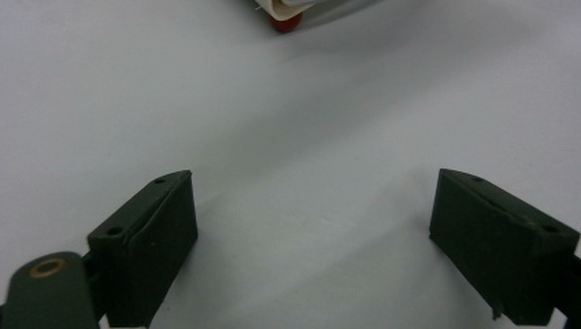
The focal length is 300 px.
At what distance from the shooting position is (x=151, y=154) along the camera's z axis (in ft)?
0.381

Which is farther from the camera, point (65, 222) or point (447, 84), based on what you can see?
point (447, 84)

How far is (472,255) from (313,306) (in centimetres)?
4.7

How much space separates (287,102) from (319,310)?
0.271 ft

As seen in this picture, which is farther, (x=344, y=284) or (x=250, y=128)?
(x=250, y=128)

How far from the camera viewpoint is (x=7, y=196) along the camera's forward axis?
10.7 cm

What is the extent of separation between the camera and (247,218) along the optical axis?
10.4 cm

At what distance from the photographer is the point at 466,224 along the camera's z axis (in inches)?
2.93

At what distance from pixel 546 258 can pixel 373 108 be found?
0.275 ft

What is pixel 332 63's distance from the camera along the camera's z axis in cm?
14.2

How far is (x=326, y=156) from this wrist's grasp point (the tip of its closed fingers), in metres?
0.012

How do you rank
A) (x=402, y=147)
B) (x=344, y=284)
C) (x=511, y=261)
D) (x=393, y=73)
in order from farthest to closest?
(x=393, y=73)
(x=402, y=147)
(x=344, y=284)
(x=511, y=261)

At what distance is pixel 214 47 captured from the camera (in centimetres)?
14.7

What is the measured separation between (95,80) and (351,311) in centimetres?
14.4

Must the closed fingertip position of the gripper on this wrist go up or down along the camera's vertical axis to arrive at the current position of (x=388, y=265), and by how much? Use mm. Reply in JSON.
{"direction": "down", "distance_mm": 25}

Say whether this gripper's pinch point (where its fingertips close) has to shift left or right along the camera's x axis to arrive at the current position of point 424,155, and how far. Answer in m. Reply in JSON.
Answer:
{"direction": "right", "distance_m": 0.043}

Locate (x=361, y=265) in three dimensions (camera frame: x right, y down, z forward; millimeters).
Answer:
(23, 33, 96)

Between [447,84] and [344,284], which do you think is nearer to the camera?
[344,284]

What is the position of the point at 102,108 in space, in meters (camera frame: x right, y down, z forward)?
(-0.081, -0.024, 0.127)

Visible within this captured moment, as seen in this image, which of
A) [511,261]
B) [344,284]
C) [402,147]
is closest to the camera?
[511,261]

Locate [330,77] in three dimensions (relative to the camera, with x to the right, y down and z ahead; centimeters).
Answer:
(1.9, -4.0, 13.7)

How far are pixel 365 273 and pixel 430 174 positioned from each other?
46mm

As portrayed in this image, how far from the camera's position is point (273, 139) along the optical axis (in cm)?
12.0

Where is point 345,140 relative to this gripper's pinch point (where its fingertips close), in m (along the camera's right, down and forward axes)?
(0.013, -0.017, 0.007)

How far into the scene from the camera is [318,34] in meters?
0.152

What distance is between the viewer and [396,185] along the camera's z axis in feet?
0.362

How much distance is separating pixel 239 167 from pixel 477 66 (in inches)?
4.85
